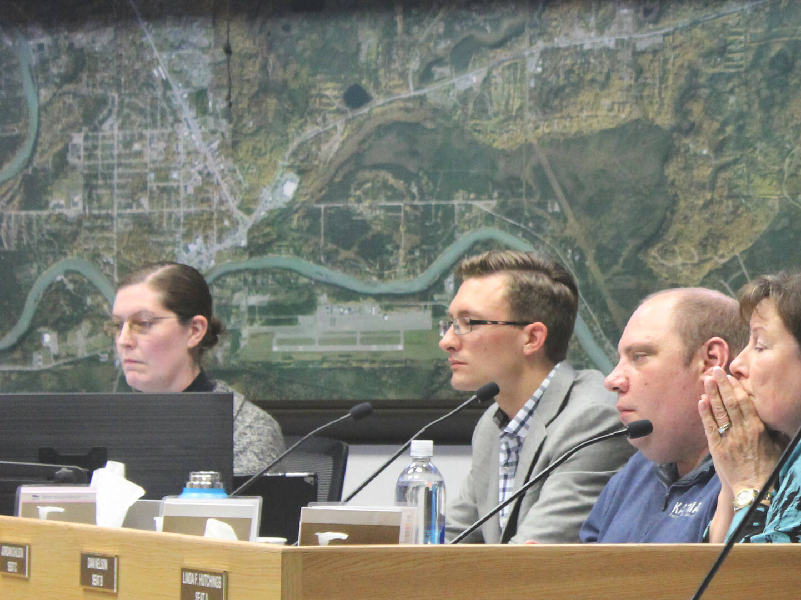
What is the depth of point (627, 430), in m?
4.511
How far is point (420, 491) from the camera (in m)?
4.824
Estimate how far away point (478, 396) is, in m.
4.796
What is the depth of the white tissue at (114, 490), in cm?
436.7
